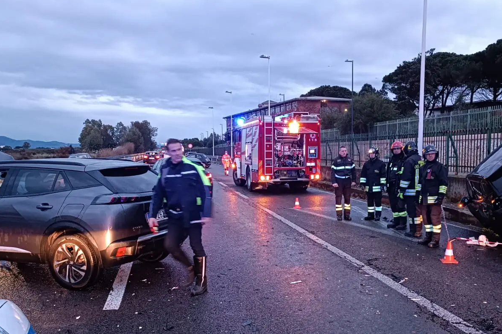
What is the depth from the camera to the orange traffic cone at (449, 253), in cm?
714.8
